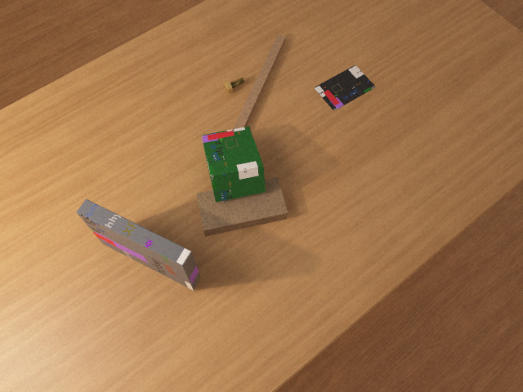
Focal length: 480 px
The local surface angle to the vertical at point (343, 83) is 90 deg.
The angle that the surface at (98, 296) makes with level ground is 0 deg.
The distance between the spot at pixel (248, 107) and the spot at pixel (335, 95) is 14 cm.
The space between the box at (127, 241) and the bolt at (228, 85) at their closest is 28 cm.
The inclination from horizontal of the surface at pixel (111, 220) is 0 deg.
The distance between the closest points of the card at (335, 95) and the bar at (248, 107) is 8 cm.
